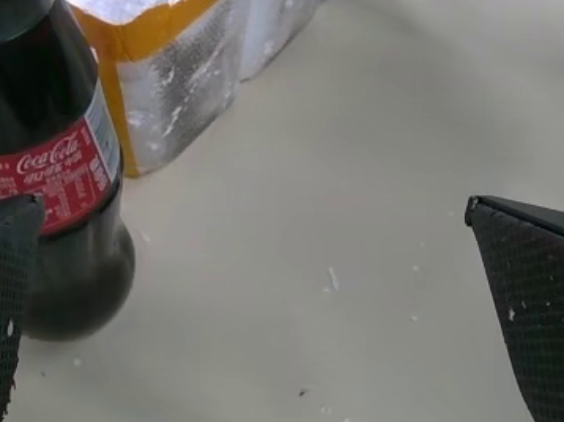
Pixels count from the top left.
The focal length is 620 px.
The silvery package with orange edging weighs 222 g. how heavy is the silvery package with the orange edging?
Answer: It weighs 222 g.
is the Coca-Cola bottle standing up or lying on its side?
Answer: The bottle is standing upright.
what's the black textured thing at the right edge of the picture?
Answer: It looks like one of the gripper's own fingers.
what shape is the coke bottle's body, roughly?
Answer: Round, roughly cylindrical
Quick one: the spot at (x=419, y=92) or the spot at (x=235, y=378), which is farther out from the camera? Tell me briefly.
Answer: the spot at (x=419, y=92)
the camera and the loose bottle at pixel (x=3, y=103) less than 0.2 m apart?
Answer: yes
